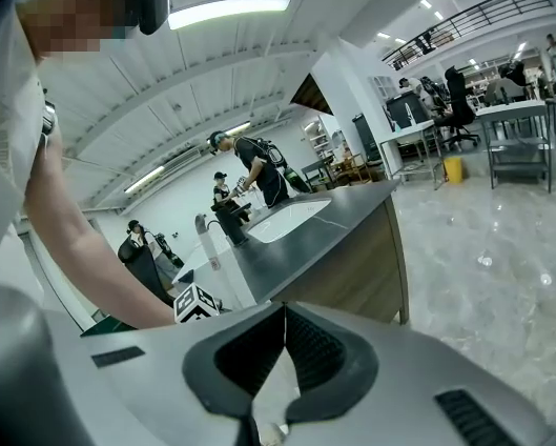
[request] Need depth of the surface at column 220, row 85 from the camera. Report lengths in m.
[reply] 2.15m
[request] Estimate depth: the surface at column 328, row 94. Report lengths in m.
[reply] 2.51m
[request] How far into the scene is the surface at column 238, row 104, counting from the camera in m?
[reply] 3.00m
